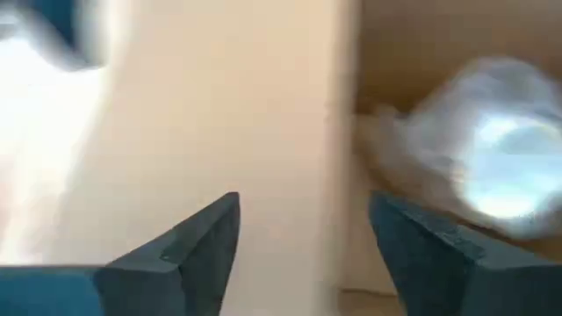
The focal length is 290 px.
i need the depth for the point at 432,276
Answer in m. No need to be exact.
Roughly 0.07 meters.
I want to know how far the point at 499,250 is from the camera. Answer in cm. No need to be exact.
Roughly 6 centimeters.
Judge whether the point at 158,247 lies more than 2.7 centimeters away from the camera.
Yes.
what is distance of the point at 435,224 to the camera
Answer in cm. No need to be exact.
Roughly 8 centimeters.
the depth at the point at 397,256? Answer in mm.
Roughly 83 millimeters.
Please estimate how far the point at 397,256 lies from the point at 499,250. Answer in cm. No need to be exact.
Roughly 3 centimeters.
